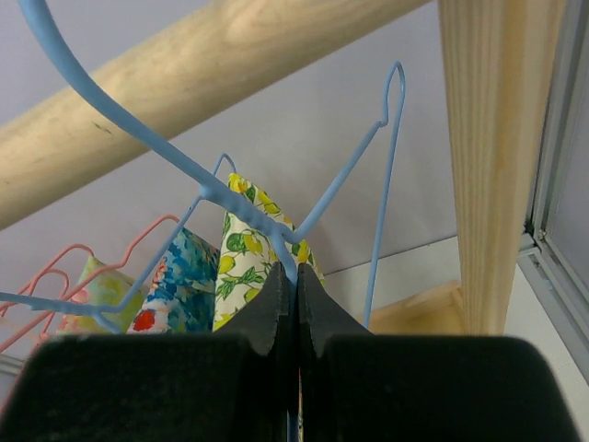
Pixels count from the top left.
For this image, is the spot at pixel (22, 175) less than 20 cm away from the camera? Format: JSON
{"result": true}

Distance from camera: which is greater, the spot at pixel (28, 401) or the spot at pixel (199, 17)? Format: JSON
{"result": "spot at pixel (199, 17)"}

How far into the scene is the spot at pixel (373, 183), counting from the camera? In centimeters, please. Format: JSON
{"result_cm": 53.4}

Can you tell if the spot at pixel (219, 66) is closer to the camera than the spot at pixel (182, 286)? Format: JSON
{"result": true}

What is the distance between the camera and the spot at pixel (154, 426)? In centimeters, please. Format: JSON
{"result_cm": 2.9}

Please estimate how far the spot at pixel (22, 175) lies from the spot at pixel (373, 183). In centimeters, please. Format: JSON
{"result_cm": 46.9}

